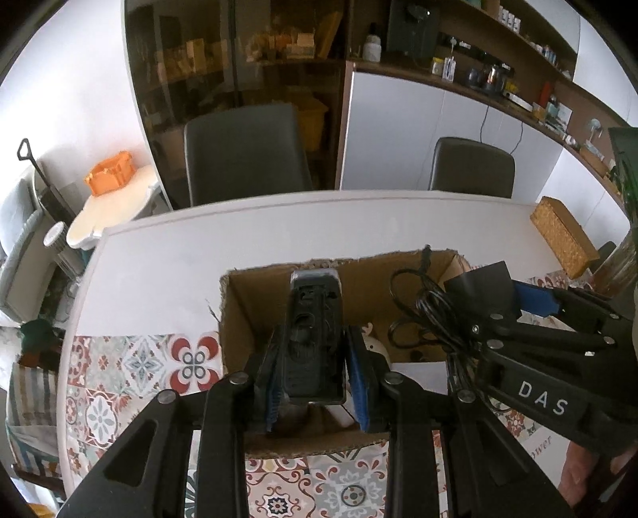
**Range to the point at (407, 159)?**
About 95.3 cm

**Compute the norm of the vector from the point at (251, 96) to the point at (407, 159).**
About 73.2 cm

**Quick one: depth of the point at (190, 225)?**
About 45.4 cm

**What depth would a depth sensor at the camera report for the point at (280, 303)?**
About 24.9 cm

**Please tell me the depth of the point at (156, 99) as seen from the camera.**
About 65.8 cm

**Depth-wise, how much farther is the point at (327, 189) than the point at (251, 96)?**
About 39.8 cm

**How far apart are the point at (304, 248) and the point at (190, 225) in real space, point to point?**
About 24.8 cm

